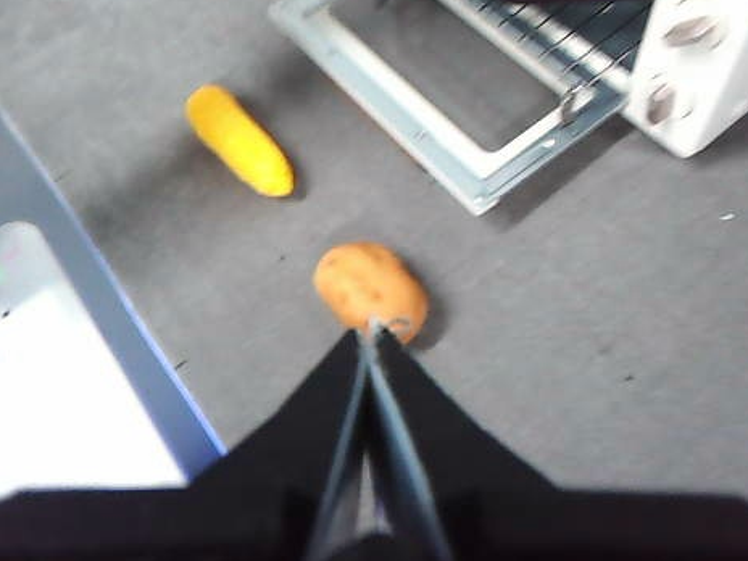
(1) How wide is the yellow vegetable seen at (216, 115), for grasping purposes?
Solution: 0.044 meters.
